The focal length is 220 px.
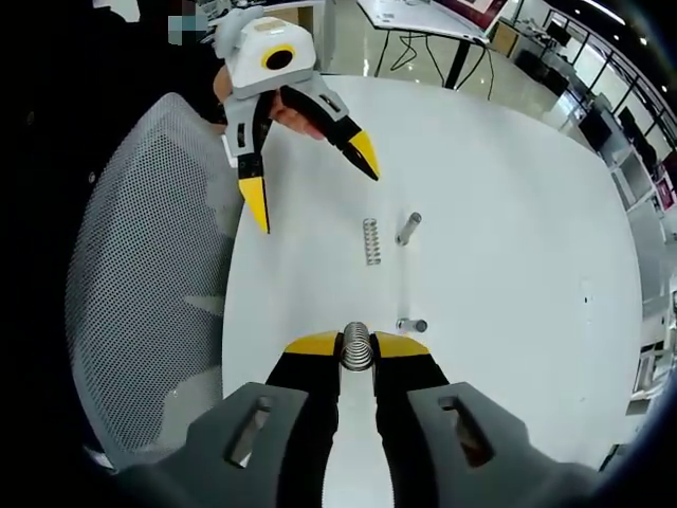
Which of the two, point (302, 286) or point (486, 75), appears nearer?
point (302, 286)

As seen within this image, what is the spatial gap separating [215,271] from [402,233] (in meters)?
0.239

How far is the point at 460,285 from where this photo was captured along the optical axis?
25.1cm

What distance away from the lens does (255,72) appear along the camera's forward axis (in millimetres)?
125

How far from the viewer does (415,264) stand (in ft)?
0.851

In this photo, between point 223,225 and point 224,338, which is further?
point 223,225

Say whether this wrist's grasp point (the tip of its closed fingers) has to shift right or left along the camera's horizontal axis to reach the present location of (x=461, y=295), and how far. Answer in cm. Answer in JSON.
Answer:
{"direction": "right", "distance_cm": 13.6}

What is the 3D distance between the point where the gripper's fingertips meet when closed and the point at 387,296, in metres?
0.124

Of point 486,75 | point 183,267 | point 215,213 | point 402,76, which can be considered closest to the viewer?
point 183,267

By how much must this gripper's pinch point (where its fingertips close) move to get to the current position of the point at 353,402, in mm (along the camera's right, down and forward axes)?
(3, 104, 68)

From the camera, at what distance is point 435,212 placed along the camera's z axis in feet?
0.952

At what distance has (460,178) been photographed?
0.318m

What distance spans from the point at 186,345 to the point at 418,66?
1.653 metres

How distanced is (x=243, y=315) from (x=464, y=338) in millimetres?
259

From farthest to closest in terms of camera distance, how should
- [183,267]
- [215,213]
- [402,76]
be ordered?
1. [402,76]
2. [215,213]
3. [183,267]

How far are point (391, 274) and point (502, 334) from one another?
6.94 inches

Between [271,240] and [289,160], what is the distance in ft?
0.435

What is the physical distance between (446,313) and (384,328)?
0.254ft

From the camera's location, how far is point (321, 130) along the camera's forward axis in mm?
202

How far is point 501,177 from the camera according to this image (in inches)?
12.89

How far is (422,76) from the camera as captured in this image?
104.8cm

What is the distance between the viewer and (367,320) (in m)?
0.231

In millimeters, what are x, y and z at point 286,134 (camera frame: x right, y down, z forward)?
(-103, -185, 337)

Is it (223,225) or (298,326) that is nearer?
(298,326)

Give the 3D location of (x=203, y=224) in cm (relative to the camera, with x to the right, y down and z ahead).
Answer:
(-18.0, -2.5, 24.0)

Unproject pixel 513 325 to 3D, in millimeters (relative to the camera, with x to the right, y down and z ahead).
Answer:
(226, 110, 230)

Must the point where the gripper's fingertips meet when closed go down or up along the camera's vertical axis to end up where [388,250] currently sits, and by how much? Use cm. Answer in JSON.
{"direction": "up", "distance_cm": 5.5}
